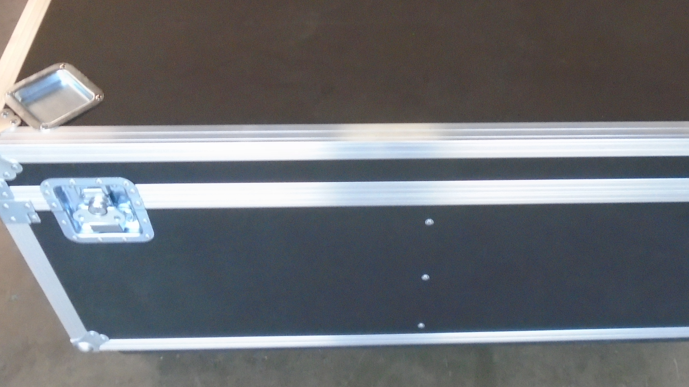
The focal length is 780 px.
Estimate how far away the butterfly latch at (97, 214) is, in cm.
96.6
